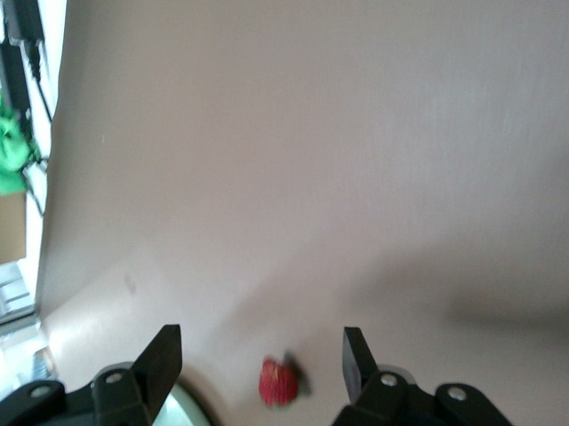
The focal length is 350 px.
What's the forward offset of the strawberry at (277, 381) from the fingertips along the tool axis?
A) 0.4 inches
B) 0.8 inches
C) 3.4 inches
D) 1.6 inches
C) 3.4 inches
